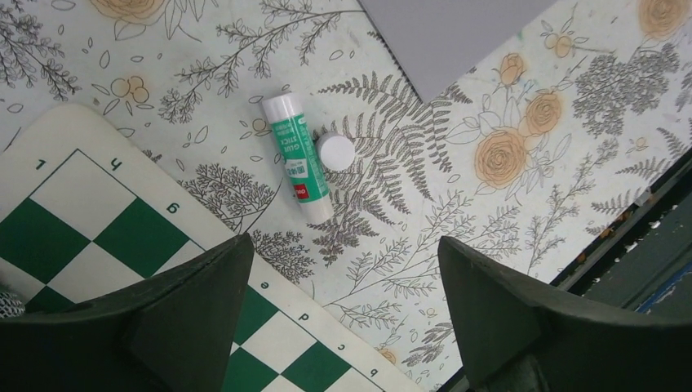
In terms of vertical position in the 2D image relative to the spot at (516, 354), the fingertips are further up.
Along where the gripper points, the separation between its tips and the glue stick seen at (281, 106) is 72 mm.
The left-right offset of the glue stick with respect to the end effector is 32 mm left.
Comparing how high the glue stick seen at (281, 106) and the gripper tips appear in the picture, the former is higher.
